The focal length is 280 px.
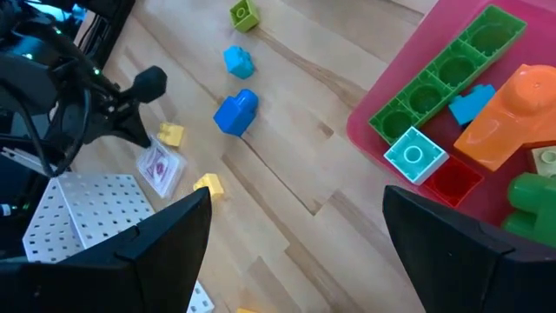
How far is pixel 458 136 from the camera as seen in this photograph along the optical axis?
0.246 meters

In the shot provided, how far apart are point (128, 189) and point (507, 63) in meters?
0.521

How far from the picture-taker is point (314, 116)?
32.9cm

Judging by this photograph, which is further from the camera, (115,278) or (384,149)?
(384,149)

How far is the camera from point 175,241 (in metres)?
0.075

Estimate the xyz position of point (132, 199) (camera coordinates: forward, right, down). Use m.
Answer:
(0.456, -0.234, 0.072)

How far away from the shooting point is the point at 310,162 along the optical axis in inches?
12.83

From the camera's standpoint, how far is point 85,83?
35.1 cm

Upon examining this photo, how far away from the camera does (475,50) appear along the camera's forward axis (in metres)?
0.215

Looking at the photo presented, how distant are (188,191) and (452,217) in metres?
0.398

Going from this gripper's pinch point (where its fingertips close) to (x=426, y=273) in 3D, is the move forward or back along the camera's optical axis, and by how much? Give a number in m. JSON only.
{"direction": "back", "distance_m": 0.028}

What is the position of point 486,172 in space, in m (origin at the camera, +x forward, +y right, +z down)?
(0.223, 0.168, 0.014)

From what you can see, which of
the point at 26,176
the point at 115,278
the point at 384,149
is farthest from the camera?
the point at 26,176

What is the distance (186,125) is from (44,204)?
24.6 centimetres

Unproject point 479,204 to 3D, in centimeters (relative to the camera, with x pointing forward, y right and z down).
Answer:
(23.5, 17.1, 4.2)

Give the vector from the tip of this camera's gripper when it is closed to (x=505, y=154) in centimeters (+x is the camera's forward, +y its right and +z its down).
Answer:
(7.5, 14.1, -1.9)

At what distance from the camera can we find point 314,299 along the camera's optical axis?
30.6cm

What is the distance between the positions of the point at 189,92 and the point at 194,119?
4.8cm

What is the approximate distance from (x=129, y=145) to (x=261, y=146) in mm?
306

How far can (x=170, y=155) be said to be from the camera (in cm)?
44.9

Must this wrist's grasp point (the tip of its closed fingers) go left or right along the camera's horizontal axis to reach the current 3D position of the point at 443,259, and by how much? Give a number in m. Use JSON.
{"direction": "right", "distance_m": 0.034}

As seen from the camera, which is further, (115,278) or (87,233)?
(87,233)

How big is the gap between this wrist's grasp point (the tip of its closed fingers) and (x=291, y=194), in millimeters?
228

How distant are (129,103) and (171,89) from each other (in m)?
0.092

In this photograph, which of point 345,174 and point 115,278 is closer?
point 115,278

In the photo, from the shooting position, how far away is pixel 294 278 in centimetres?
32.1

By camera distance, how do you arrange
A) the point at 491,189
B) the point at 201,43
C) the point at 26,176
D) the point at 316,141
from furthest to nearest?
1. the point at 26,176
2. the point at 201,43
3. the point at 316,141
4. the point at 491,189
